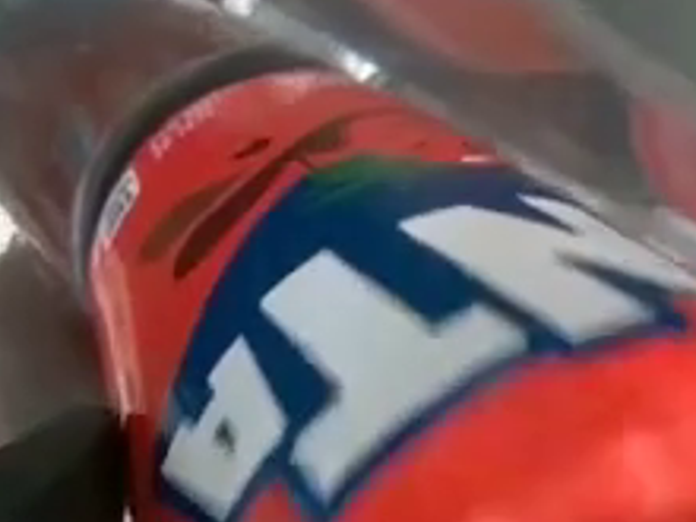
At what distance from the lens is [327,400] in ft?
0.246

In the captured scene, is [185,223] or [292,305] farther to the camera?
[185,223]

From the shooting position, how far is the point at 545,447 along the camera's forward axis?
64mm

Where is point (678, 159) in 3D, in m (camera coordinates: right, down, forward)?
(0.071, -0.022, 0.218)

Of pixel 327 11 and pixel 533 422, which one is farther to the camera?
pixel 327 11

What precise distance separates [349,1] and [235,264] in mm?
92

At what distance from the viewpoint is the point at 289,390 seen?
78 millimetres

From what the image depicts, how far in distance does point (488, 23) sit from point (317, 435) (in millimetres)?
129

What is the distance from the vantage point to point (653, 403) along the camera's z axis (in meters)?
0.065

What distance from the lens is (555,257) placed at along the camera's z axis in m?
0.080

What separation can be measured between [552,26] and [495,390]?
0.455 feet

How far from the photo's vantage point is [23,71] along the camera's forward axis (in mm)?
157

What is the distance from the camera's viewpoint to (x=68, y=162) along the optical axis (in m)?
0.158

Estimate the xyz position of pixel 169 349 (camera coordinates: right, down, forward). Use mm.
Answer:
(-16, 8, 94)

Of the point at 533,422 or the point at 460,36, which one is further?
the point at 460,36

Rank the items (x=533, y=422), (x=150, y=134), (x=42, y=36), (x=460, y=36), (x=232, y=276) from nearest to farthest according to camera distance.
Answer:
(x=533, y=422)
(x=232, y=276)
(x=150, y=134)
(x=42, y=36)
(x=460, y=36)

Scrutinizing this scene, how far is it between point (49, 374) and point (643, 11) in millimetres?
131

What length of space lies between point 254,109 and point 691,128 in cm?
12.6

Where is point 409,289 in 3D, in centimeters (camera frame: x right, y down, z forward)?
(0.5, 0.2, 7.9)

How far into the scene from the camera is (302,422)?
0.075 m

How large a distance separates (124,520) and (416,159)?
0.047m

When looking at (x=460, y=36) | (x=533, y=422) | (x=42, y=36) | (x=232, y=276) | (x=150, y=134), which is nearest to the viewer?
(x=533, y=422)

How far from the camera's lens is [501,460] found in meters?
0.064
